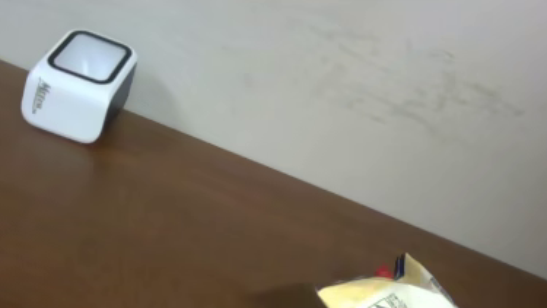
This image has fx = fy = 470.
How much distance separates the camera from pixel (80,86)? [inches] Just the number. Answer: 19.5
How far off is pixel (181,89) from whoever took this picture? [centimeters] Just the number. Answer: 62.1
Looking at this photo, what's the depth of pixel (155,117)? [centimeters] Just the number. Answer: 64.0
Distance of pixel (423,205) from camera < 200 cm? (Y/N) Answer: Y
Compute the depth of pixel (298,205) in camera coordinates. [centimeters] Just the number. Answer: 57.5
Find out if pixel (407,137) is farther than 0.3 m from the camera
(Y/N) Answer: Y
